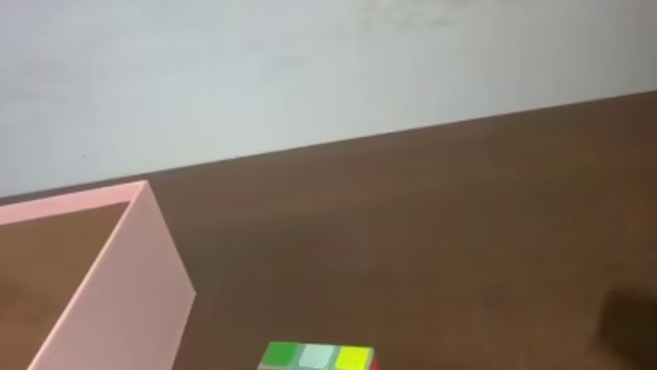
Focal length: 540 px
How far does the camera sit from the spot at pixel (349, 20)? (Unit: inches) 22.6
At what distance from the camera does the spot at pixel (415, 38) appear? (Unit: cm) 58.2
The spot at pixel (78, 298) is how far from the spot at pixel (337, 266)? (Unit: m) 0.199
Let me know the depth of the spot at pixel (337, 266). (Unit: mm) 414
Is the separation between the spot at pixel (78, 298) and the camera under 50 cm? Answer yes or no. yes
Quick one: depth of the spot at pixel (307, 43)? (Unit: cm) 58.8
